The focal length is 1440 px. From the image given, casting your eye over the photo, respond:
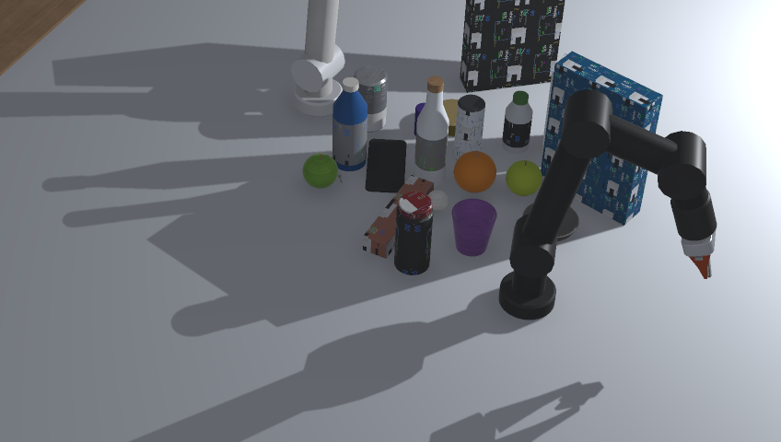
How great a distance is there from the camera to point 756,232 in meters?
2.70

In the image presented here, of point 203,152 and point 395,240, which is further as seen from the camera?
point 203,152

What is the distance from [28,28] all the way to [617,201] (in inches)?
52.18

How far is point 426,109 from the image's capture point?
2662 mm

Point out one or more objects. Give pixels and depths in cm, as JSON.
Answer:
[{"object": "bottle", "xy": [350, 127], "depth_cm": 271.9}]

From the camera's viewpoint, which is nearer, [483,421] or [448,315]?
[483,421]

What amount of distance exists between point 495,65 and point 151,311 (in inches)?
35.94

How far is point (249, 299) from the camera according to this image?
8.290 feet

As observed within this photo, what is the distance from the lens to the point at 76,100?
9.606ft

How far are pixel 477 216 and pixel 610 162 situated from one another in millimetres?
262

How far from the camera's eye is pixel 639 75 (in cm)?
305.6

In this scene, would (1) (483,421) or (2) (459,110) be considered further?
(2) (459,110)

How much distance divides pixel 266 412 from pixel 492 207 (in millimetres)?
576

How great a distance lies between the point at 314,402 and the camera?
2.36 metres

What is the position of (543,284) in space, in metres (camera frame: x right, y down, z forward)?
(0.265, 0.109, 2.493)

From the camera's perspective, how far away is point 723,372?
2436 mm

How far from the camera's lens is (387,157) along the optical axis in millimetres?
2815

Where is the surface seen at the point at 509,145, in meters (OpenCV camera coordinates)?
(0.235, -0.148, 2.839)
